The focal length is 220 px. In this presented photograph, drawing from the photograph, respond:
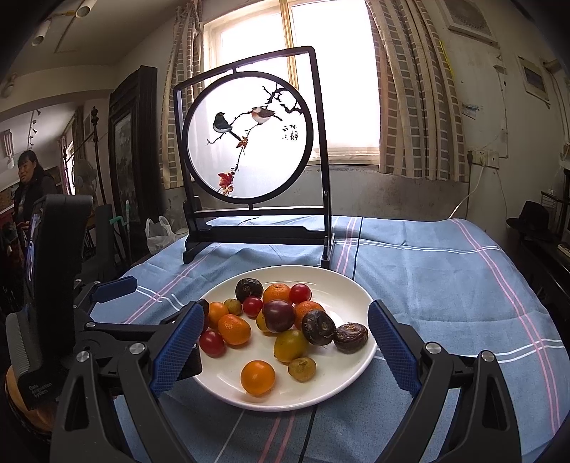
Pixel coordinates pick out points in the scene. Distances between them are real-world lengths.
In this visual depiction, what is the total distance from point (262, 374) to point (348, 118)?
1142 mm

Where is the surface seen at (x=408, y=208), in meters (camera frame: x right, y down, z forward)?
(0.617, -0.173, 0.978)

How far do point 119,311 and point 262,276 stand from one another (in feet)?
0.977

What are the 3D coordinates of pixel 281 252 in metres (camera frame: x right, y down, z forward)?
(-0.012, 0.023, 0.508)

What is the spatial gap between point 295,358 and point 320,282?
0.151 m

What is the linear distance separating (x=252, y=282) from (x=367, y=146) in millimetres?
970

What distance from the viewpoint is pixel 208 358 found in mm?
233

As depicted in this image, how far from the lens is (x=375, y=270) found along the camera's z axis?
39.1 cm

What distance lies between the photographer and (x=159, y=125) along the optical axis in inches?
49.26

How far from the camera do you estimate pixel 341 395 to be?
0.180m

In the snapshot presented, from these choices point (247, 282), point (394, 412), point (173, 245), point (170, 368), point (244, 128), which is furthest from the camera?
point (173, 245)

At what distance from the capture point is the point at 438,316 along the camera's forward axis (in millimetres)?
255

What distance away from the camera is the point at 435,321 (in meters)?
0.248

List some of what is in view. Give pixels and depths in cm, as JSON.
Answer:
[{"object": "round orange fruit", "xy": [257, 378], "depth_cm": 17.3}, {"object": "bird screen", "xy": [249, 142], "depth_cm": 42.1}, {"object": "blue tablecloth", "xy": [428, 285], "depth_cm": 32.2}, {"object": "white plate", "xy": [356, 296], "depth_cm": 29.4}]

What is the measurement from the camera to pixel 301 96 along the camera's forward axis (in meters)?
0.362

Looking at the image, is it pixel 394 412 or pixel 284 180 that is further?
pixel 284 180

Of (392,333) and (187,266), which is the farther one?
(187,266)

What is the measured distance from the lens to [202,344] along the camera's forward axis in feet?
0.765
